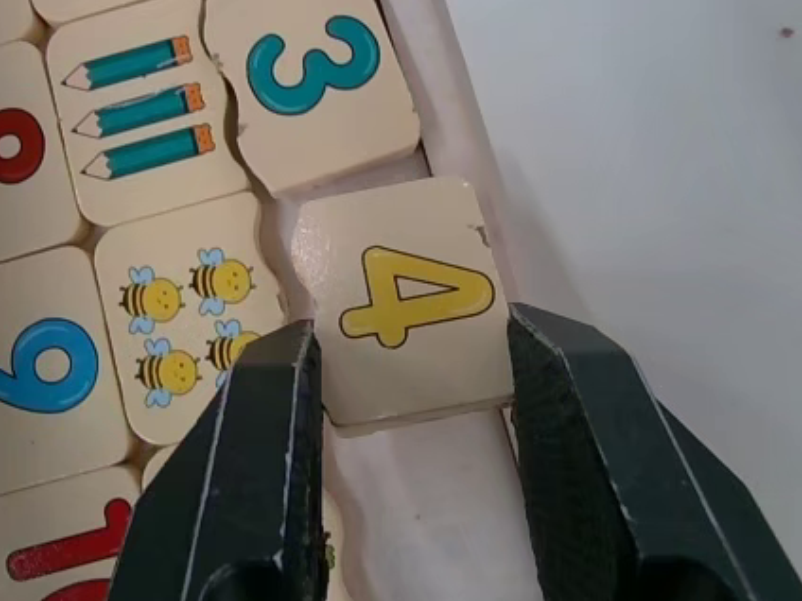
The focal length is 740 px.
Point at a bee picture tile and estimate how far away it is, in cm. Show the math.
Location: (191, 293)
Endpoints: (112, 342), (281, 300)
Size in pixels = √((281 - 112)² + (342 - 300)²) = 174 px
True size ≈ 2.7 cm
Distance = focal length · true size / size in pixels = 740 · 2.7 / 174 = 11.5 cm
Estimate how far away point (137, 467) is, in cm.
11.5
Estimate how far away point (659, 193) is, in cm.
11.6
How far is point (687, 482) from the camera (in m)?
0.07
